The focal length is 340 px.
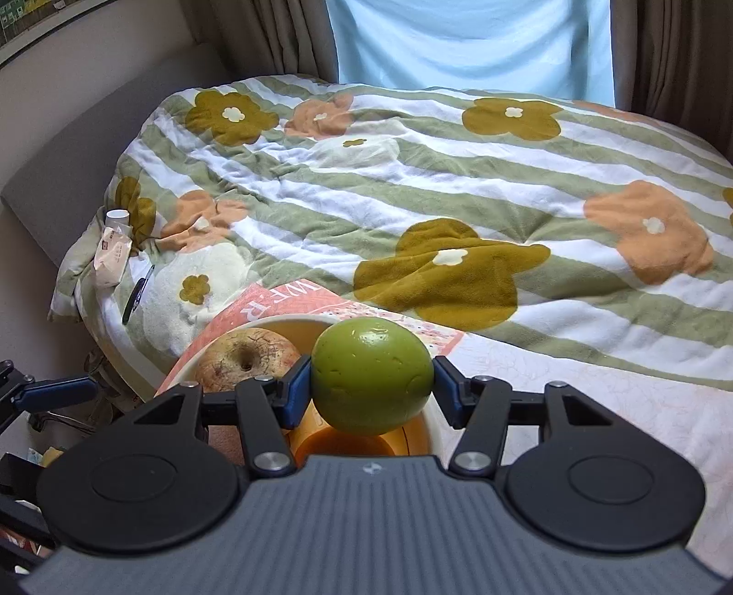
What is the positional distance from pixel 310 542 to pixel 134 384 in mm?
811

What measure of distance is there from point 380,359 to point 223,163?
945 mm

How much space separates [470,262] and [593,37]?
1108mm

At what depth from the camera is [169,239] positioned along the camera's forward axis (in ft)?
2.40

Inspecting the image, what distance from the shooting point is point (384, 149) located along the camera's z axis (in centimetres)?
76.3

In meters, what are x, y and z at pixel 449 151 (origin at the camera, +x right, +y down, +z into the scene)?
(0.181, -0.300, 0.728)

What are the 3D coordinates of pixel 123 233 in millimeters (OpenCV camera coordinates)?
(-669, -133, 741)

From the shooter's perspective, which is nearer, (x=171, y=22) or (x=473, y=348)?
(x=473, y=348)

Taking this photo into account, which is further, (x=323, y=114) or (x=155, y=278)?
(x=323, y=114)

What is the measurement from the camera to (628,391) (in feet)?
0.61

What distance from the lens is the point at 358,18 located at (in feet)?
3.53

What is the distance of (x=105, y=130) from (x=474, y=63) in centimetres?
136.5

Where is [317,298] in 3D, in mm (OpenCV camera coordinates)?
(-51, 15, 323)

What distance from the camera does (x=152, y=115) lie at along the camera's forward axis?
86.6 cm

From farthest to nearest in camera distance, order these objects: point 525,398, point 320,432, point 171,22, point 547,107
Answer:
1. point 171,22
2. point 547,107
3. point 320,432
4. point 525,398

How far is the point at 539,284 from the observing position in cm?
44.8

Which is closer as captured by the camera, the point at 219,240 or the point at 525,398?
the point at 525,398

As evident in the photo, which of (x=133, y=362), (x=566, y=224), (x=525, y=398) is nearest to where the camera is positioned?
(x=525, y=398)

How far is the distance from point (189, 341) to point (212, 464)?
22.43 inches

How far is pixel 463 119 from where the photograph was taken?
789 millimetres

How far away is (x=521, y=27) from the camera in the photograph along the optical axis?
0.88m

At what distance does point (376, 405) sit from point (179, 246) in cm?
75.7

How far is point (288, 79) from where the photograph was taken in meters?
1.17
